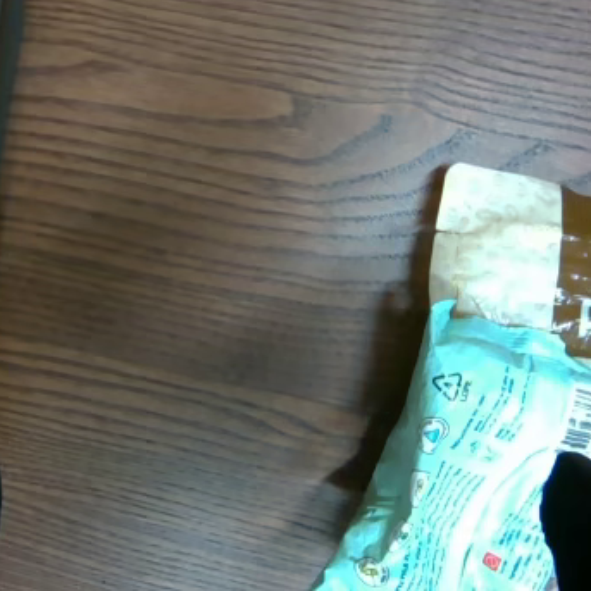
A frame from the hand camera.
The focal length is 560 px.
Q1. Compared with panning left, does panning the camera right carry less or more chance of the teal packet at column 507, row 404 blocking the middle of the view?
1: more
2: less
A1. 1

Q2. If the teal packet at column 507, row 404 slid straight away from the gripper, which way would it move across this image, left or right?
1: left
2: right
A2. 2

